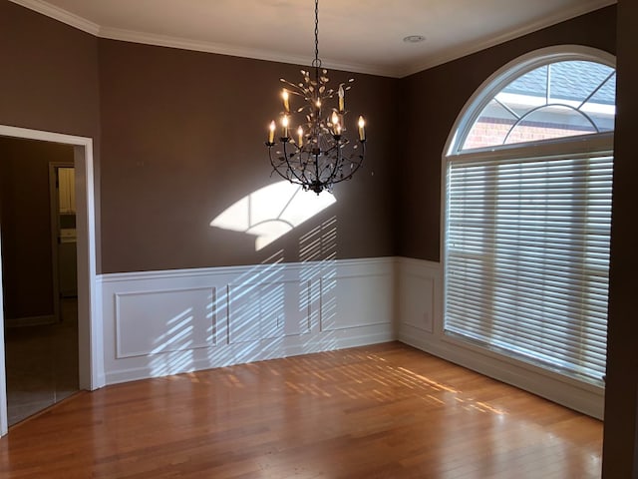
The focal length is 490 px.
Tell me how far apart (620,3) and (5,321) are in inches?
260

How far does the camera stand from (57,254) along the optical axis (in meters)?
6.30

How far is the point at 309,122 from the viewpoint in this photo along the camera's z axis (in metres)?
3.17

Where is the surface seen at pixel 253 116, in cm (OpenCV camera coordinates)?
(-62, -117, 467)

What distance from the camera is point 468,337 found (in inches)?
183

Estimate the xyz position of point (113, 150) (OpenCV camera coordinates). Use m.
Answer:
(-1.73, -0.75, 4.15)

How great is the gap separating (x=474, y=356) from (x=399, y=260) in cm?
138

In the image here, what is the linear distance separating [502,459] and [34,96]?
3935mm

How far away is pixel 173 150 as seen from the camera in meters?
4.37

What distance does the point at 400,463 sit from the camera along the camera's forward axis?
294 cm

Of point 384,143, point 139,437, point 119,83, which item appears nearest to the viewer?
point 139,437

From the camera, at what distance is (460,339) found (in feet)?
15.5

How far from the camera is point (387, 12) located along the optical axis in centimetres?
365

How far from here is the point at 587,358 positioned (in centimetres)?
360

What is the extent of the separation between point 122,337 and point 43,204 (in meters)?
2.92

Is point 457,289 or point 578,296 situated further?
point 457,289

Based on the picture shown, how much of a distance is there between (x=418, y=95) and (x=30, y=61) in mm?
3513

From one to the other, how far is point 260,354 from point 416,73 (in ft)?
10.8

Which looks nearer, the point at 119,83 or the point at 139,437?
the point at 139,437

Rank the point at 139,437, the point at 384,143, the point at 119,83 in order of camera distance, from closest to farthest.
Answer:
the point at 139,437 < the point at 119,83 < the point at 384,143

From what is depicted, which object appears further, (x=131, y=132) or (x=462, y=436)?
(x=131, y=132)

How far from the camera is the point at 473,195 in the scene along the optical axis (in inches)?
178

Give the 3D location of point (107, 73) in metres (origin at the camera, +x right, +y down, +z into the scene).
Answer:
(-1.76, -1.38, 4.10)
